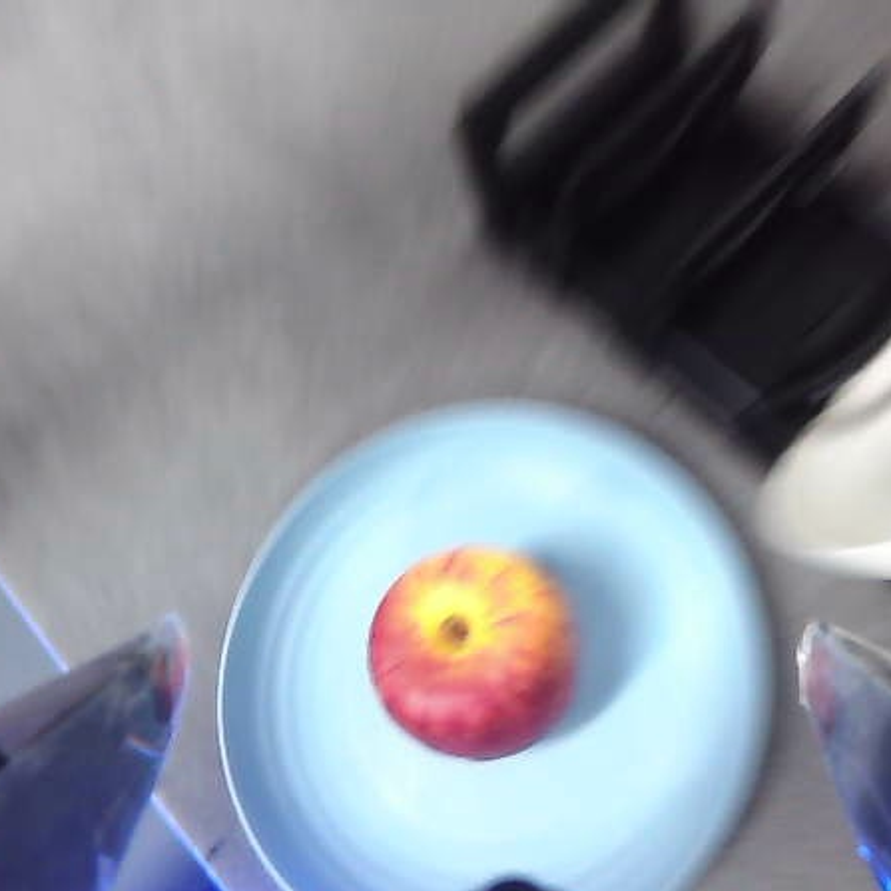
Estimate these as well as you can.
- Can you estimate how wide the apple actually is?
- 68 mm.
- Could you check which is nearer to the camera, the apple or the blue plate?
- The apple.
